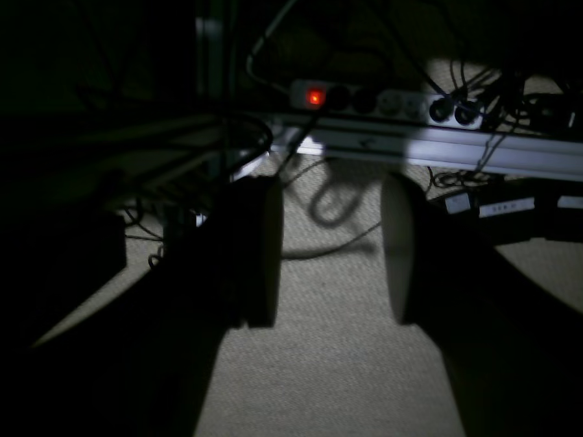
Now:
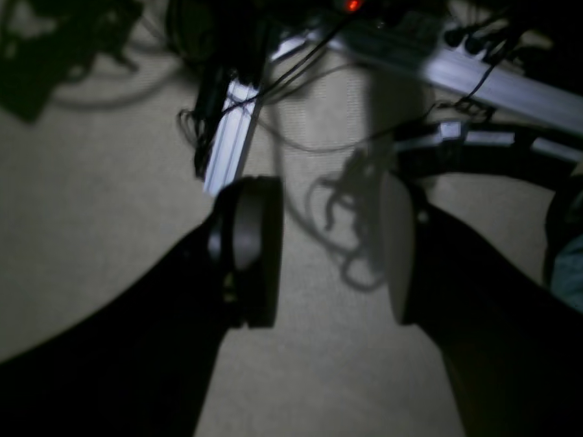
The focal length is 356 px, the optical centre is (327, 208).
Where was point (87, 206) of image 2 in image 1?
out of view
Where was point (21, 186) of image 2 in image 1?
out of view
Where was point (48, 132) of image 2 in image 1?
out of view
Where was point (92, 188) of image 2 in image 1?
out of view
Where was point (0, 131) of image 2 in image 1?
out of view
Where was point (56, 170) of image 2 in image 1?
out of view
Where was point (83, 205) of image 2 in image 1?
out of view
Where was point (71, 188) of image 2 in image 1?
out of view
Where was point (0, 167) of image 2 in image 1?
out of view
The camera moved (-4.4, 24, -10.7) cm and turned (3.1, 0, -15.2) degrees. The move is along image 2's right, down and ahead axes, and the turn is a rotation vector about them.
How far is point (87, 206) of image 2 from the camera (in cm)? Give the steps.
Same point in image 1: out of view, so can't triangulate
Estimated depth ≈ 35.0 cm
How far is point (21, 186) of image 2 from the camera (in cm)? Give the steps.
Same point in image 1: out of view, so can't triangulate
Estimated depth ≈ 34.8 cm
